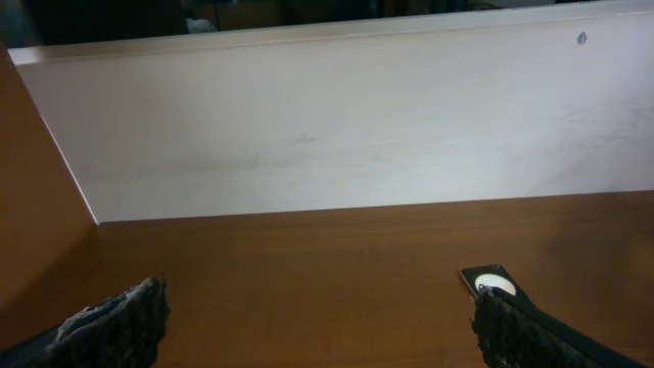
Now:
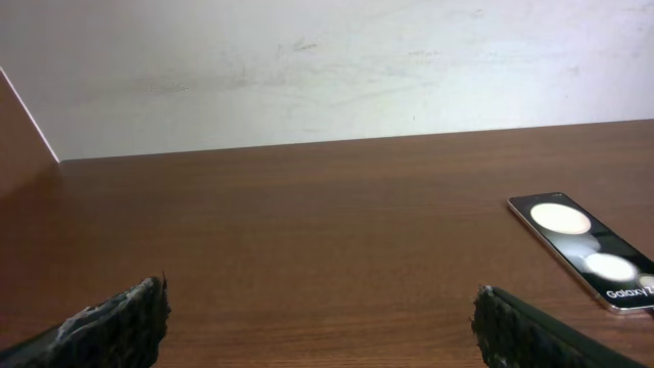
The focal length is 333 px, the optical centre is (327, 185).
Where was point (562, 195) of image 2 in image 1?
[500, 267]
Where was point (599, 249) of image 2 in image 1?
hidden
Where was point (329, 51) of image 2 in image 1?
[326, 143]
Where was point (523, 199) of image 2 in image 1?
[471, 270]
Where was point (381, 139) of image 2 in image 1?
[367, 208]
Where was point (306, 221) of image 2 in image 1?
[310, 286]
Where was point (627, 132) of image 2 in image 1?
[556, 207]
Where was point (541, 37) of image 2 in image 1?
[488, 135]
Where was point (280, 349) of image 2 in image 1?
out of view
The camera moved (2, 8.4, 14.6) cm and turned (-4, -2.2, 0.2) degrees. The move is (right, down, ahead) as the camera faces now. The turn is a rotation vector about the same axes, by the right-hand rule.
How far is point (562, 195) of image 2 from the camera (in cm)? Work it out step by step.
Match in image 1: (500, 267)
Lens distortion: small
Without the rotation = (500, 267) rotated by (4, 2.2, -0.2) degrees = (514, 244)
Shift in y = 244 − 195 = 49 px
Pixels from centre = 244 − 185 = 59 px
Depth = (focal length × move down − pixels from centre × move ahead) ÷ shift = (333 × 8.4 − 59 × 14.6) ÷ 49 = (2797.2 − 861.4) ÷ 49 = 1935.8 ÷ 49 = 39.5 cm
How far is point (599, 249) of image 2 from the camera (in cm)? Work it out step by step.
Match in image 1: hidden, so can't triangulate
Depth by eye ≈ 32.3 cm
